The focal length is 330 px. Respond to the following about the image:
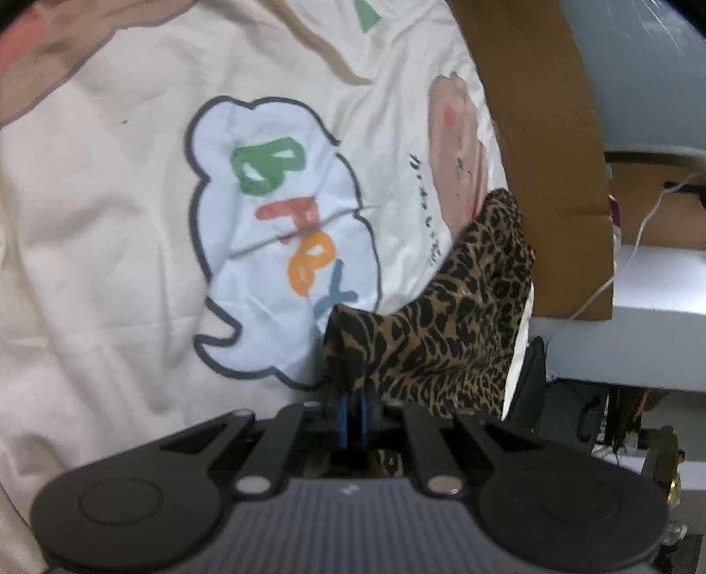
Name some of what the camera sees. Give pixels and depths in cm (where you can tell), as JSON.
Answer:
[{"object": "cream sheet", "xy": [110, 220], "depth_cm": 9.1}, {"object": "white cable", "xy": [634, 251]}, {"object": "brown cardboard wall", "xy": [542, 110], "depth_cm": 45.4}, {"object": "leopard-print garment", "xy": [463, 318], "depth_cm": 27.0}]

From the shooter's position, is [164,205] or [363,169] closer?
[164,205]

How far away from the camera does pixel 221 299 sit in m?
0.133

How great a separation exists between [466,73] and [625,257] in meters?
0.688

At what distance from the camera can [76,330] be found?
8.1 cm

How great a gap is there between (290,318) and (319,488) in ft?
0.355

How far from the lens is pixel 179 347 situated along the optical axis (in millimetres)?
113

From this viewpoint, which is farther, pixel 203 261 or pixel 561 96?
pixel 561 96

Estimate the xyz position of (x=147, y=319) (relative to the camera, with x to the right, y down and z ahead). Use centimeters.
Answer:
(-7.2, 0.3, 10.1)

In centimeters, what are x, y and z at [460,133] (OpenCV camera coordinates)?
(13.0, -20.5, 32.5)

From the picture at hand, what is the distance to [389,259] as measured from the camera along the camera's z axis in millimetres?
234

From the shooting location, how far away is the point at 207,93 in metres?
0.115

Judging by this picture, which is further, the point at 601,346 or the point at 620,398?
the point at 620,398

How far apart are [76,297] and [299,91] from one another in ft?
0.507

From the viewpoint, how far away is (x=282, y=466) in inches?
2.59

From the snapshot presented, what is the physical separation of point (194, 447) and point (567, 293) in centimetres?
73.3

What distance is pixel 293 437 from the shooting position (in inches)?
3.16

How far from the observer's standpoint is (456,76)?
319 mm
